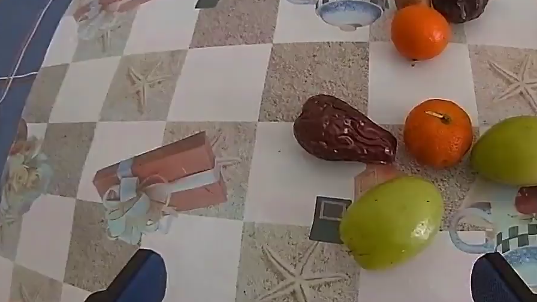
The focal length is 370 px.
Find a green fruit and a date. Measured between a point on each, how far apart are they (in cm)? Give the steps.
Green fruit: at (392, 222), depth: about 15.1 cm
Date: at (343, 137), depth: about 18.1 cm
Gap across the image: about 4.0 cm
Depth gap = 18.1 - 15.1 = 3.0 cm
Distance = sqrt(gap across the image^2 + depth gap^2) = sqrt(4.0^2 + 3.0^2) = 5.0 cm
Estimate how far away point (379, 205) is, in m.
0.155
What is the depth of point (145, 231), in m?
0.203
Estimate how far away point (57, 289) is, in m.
0.195
